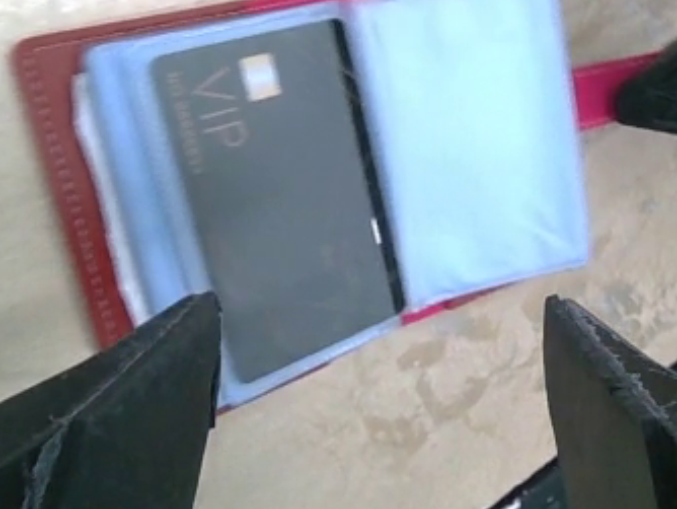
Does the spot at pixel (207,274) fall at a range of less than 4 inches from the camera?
No

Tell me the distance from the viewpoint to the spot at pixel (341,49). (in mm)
Around 210 millimeters

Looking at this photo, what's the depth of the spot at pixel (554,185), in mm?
Around 234 millimeters

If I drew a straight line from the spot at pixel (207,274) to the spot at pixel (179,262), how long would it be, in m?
Around 0.008 meters

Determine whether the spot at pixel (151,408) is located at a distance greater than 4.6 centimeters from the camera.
Yes

